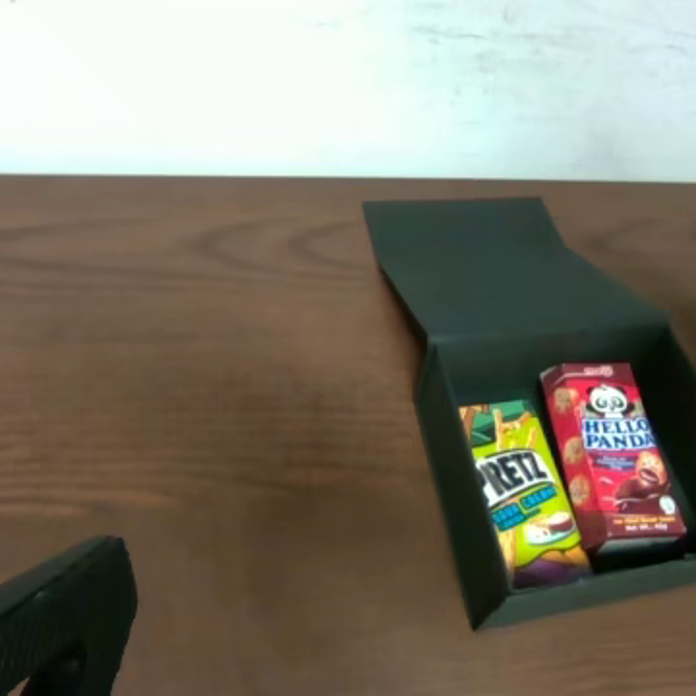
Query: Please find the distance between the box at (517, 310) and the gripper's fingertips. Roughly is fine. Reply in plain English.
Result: 16 inches in a straight line.
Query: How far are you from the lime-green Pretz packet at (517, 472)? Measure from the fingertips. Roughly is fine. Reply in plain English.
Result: About 14 inches straight-line.
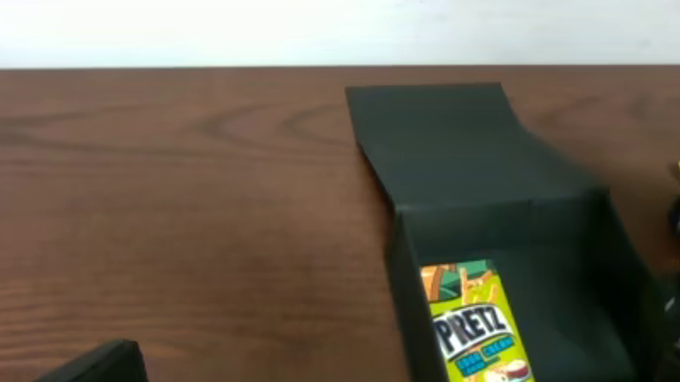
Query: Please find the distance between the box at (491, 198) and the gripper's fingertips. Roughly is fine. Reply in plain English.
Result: 16 inches in a straight line.
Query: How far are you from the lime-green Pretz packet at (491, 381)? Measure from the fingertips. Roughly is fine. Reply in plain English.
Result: About 14 inches straight-line.
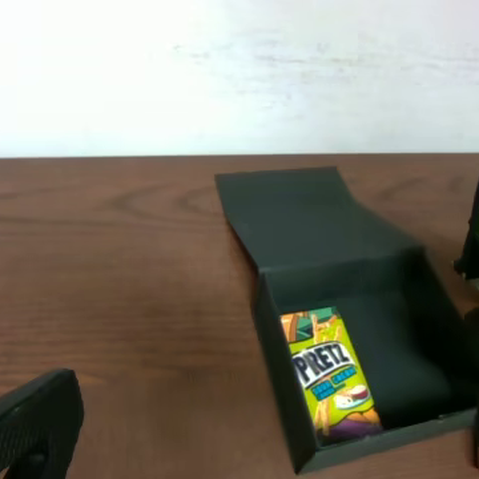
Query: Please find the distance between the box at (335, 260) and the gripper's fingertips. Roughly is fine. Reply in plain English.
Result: 15 inches in a straight line.
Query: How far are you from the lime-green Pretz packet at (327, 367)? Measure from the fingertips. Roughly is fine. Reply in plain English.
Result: About 15 inches straight-line.
